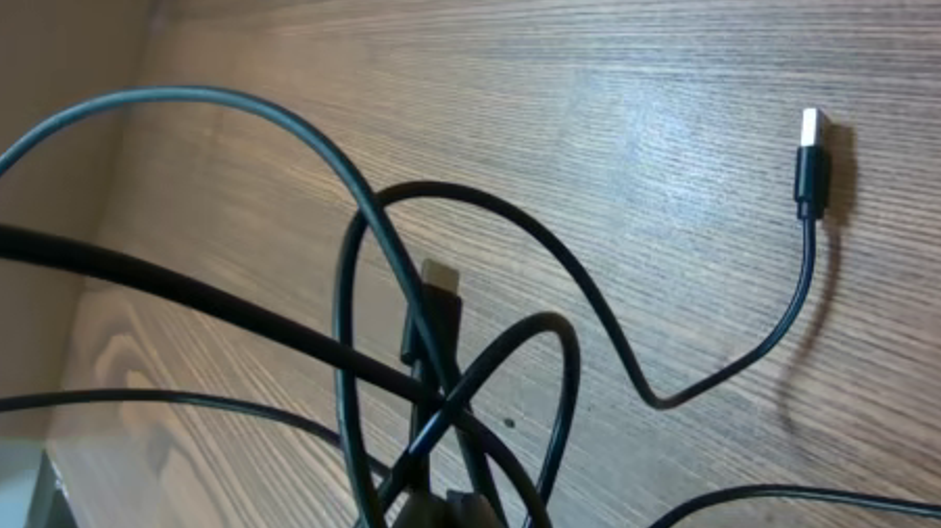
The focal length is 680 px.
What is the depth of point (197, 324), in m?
0.54
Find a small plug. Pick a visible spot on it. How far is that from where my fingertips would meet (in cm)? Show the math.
Where the fingertips would meet: at (448, 524), depth ≈ 9.5 cm
Small plug: at (812, 155), depth ≈ 21.0 cm
Ahead = object depth − fingertip depth = 21.0 − 9.5 = 11.5 cm
Right of the fingertips ≈ 11.3 cm
Down from the fingertips ≈ -7.3 cm
Straight-line distance = √(ahead² + right² + down²) = √(11.5² + 11.3² + (-7.3)²) = 17.7 cm
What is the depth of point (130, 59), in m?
0.75
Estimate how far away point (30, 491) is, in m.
2.22
